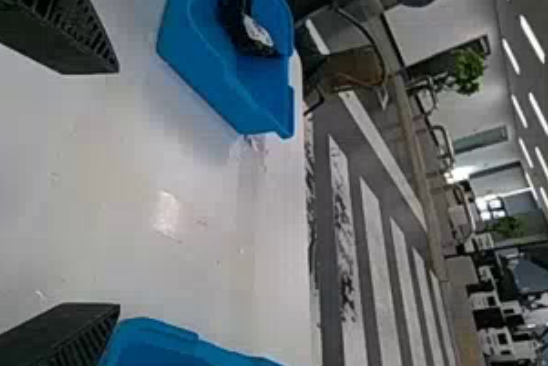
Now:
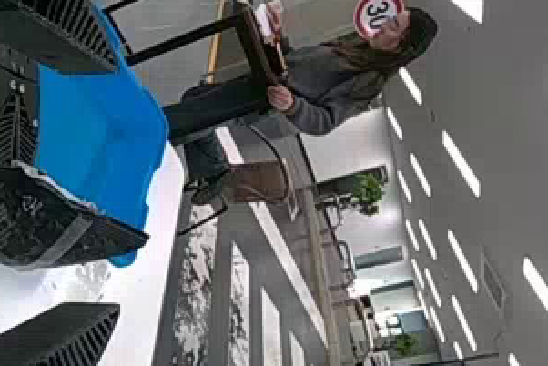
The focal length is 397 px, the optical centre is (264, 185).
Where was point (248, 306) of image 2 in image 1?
[349, 195]
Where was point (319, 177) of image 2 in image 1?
[408, 60]
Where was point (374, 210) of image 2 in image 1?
[473, 88]
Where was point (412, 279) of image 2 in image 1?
[518, 159]
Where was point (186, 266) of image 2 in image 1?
hidden
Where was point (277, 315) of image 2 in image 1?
[377, 202]
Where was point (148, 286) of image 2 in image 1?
[294, 161]
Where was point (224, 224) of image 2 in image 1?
[319, 118]
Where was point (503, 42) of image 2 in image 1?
out of view
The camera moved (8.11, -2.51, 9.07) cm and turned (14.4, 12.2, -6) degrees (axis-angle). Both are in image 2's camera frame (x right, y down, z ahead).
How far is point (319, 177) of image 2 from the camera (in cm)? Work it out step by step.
Same point in image 1: (408, 60)
Lens distortion: small
Corrected for the turn = (408, 60) rotated by (-14.4, -12.2, 6) degrees = (320, 177)
Disparity in x = 320 − 319 = 1 px, too small to triangulate
Depth by eye ≈ 931.2 cm
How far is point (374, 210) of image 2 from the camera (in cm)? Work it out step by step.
Same point in image 1: (473, 88)
Lens distortion: small
Corrected for the turn = (473, 88) rotated by (-14.4, -12.2, 6) degrees = (374, 209)
Disparity in y = 209 − 210 = -1 px, too small to triangulate
Depth by eye ≈ 933.2 cm
